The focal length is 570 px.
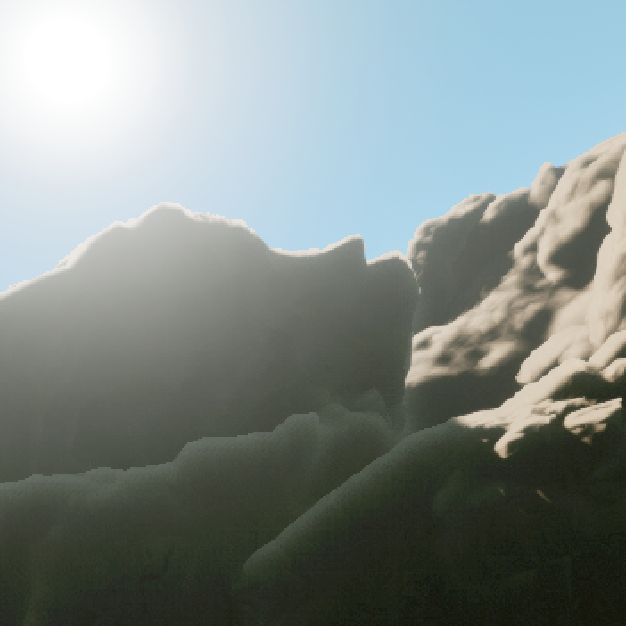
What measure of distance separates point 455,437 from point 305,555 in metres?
6.48

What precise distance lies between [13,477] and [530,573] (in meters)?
33.5

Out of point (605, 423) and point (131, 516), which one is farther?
point (131, 516)

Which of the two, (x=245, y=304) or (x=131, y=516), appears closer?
(x=131, y=516)

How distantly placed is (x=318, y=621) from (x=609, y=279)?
6268 cm

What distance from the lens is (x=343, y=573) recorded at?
17.6 m

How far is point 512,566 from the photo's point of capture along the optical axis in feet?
48.3

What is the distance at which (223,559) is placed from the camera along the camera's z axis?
20458mm

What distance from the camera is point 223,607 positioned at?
19234 millimetres

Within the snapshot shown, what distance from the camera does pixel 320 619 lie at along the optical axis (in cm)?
1646

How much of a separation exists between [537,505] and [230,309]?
3075cm

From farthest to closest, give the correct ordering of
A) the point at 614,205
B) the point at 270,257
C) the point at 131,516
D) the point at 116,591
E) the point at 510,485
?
1. the point at 614,205
2. the point at 270,257
3. the point at 131,516
4. the point at 116,591
5. the point at 510,485

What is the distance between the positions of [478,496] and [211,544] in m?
10.1

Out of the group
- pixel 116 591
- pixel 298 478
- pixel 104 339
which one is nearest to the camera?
pixel 116 591

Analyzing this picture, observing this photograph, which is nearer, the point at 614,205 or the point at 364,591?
the point at 364,591

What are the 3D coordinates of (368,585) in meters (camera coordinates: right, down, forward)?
(1.74, 8.72, 17.09)

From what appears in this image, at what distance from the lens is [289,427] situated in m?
26.8

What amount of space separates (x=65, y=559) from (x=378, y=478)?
401 inches

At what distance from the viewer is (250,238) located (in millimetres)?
49048

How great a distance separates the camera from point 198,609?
18768 millimetres

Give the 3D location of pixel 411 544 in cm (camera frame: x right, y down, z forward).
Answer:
(310, 740, 1706)

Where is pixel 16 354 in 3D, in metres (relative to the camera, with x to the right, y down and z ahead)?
(-17.66, 2.90, 38.09)

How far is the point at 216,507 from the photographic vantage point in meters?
22.2
